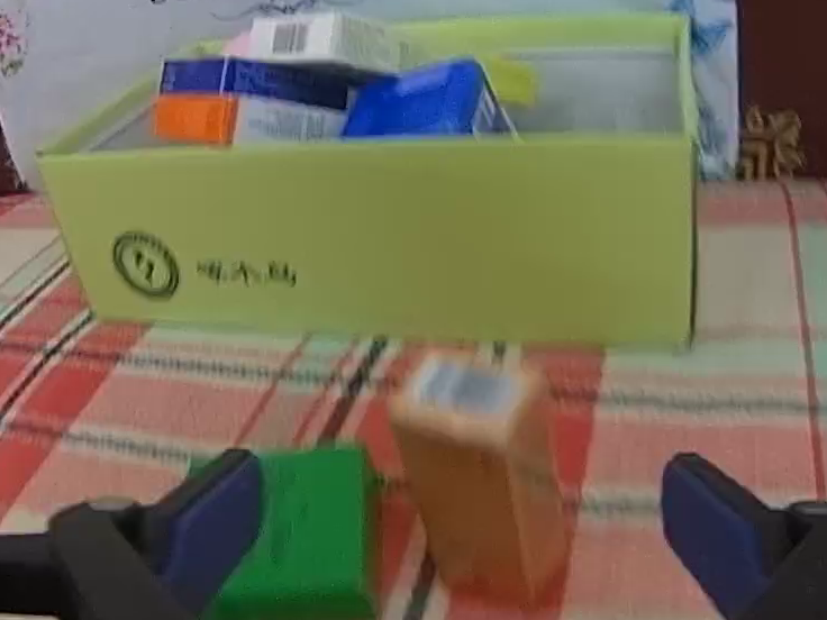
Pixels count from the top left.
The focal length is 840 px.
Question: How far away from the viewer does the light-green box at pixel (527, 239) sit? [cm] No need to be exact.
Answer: Roughly 29 cm from the viewpoint.

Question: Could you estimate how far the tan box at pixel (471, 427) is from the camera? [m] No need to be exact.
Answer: About 0.18 m from the camera.

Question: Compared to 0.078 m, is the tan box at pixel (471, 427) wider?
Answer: No

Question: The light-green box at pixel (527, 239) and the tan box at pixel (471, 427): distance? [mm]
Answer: Straight line: 126 mm.

